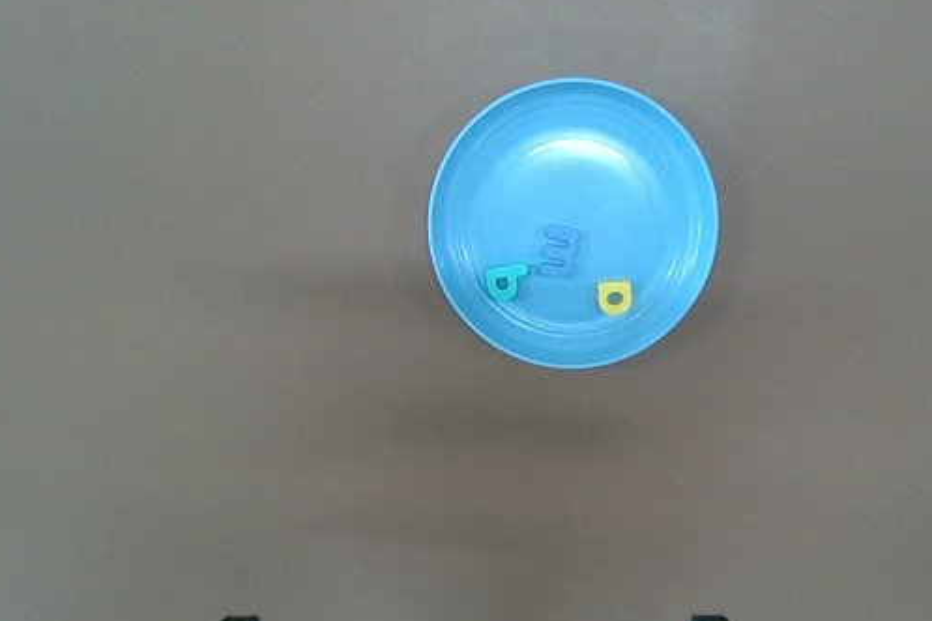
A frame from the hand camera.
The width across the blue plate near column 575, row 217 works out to 0.196 m.
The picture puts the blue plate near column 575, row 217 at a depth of 0.511 m.
